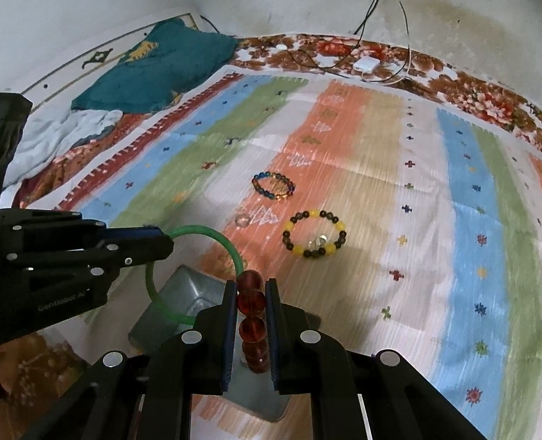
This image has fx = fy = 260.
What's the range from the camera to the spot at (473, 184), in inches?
14.4in
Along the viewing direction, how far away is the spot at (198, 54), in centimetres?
75.9cm
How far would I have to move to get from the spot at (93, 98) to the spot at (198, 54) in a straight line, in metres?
0.400m
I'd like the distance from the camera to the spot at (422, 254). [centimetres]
29.1cm
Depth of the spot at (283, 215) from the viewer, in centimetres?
35.1cm
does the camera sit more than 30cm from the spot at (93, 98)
Yes
